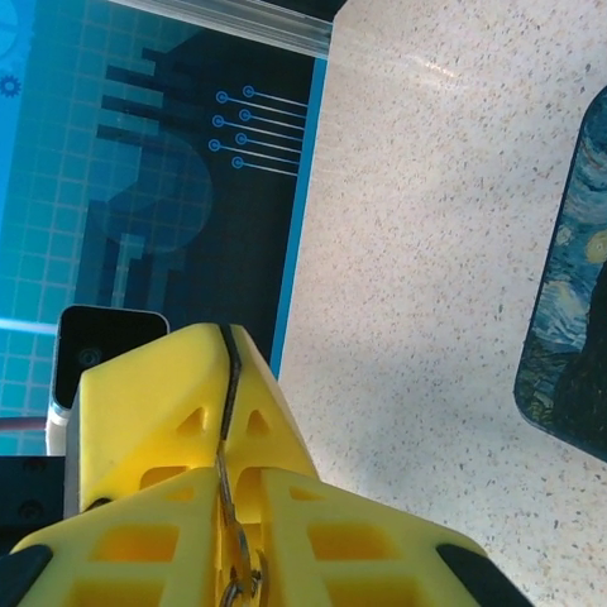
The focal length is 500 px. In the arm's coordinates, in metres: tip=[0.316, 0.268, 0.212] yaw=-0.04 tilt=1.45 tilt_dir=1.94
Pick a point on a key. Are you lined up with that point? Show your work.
Key: pixel (233, 364)
Going straight down, the gripper lands at: (240, 492)
Error right in the image: about 0.012 m
Error up in the image: about 0.021 m
Image right, in the arm's axes = (cos(yaw), sin(yaw)) = (cos(-0.04), sin(-0.04)) = (0.999, -0.040)
Image up, in the arm's axes = (-sin(yaw), cos(yaw)) = (0.040, 0.999)
Move = error right * image right + error up * image up = 0.012 * (0.999, -0.040) + 0.021 * (0.040, 0.999) = (0.013, 0.020) m
New position = tip + move = (0.316, 0.268) + (0.013, 0.020) = (0.329, 0.288) m
Length of the move = sqrt(0.013^2 + 0.020^2) = 0.024 m
Lined up (within 0.02 m)? 0.024 >= 0.02, so no
